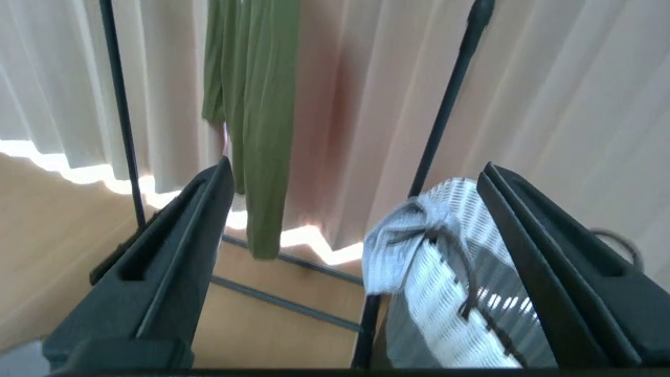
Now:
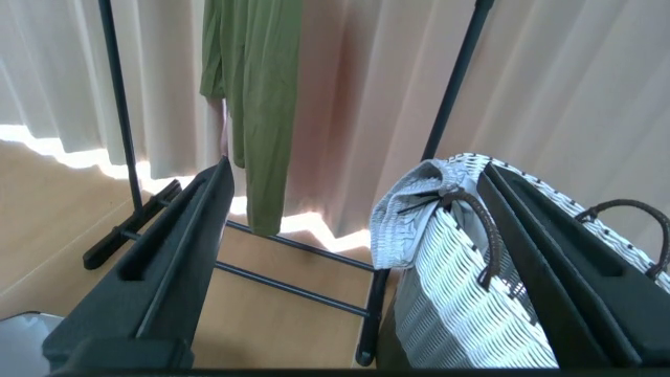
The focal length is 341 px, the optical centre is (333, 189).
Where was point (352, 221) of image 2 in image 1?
[349, 234]
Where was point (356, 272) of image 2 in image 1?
[352, 288]
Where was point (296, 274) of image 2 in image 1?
[294, 290]
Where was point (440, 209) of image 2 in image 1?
[426, 241]
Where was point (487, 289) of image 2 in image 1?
[467, 320]
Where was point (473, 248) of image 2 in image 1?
[455, 281]
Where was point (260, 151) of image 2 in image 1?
[258, 180]
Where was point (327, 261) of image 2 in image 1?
[324, 277]
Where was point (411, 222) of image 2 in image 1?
[400, 252]
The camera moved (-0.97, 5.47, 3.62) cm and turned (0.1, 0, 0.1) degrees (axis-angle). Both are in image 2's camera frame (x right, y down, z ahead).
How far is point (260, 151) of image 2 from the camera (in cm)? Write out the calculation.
Same point in image 1: (258, 180)
Lens distortion: small
With the camera's turn undone = (258, 180) rotated by (-0.1, 0, -0.1) degrees = (258, 181)
Parallax in y = 181 − 151 = 30 px
Pixels from centre = 181 − 189 = -8 px
Depth = (focal length × move down − pixels from centre × move ahead) ÷ parallax = (341 × 5.47 − (-8) × 3.62) ÷ 30 = (1865.27 − (-28.96)) ÷ 30 = 1894.23 ÷ 30 = 63.1 cm
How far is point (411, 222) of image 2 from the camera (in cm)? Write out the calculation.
Same point in image 1: (400, 252)
Lens distortion: small
With the camera's turn undone = (400, 252) rotated by (-0.1, 0, -0.1) degrees = (400, 252)
Parallax in y = 252 − 222 = 30 px
Pixels from centre = 252 − 189 = 63 px
Depth = (focal length × move down − pixels from centre × move ahead) ÷ parallax = (341 × 5.47 − 63 × 3.62) ÷ 30 = (1865.27 − 228.06) ÷ 30 = 1637.21 ÷ 30 = 54.6 cm
